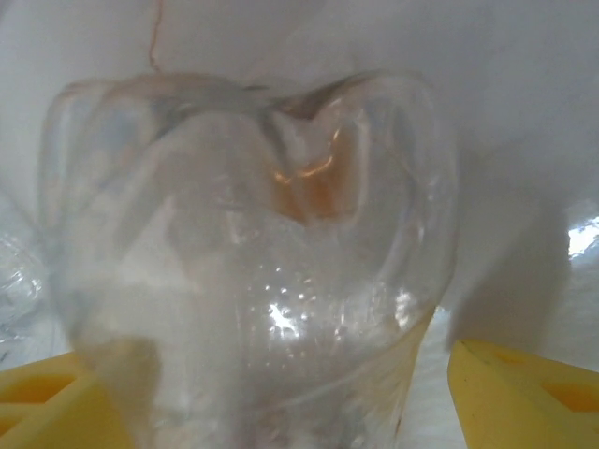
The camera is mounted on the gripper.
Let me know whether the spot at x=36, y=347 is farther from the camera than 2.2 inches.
yes
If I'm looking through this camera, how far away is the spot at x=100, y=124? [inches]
3.9
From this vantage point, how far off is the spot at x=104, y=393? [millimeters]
71
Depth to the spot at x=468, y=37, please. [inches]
2.8
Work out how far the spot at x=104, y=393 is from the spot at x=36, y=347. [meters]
0.095
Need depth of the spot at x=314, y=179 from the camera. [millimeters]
96
